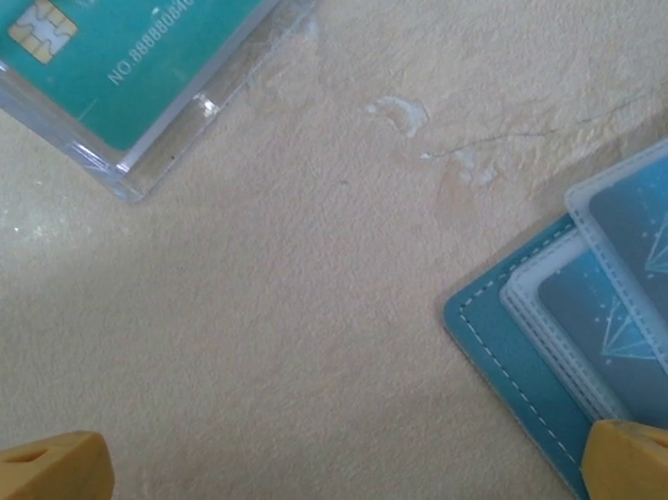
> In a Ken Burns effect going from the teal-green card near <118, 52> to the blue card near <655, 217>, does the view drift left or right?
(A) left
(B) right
B
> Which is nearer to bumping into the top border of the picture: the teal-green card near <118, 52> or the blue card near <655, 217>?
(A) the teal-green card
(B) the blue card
A
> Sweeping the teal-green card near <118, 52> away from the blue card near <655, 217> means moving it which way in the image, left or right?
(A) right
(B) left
B
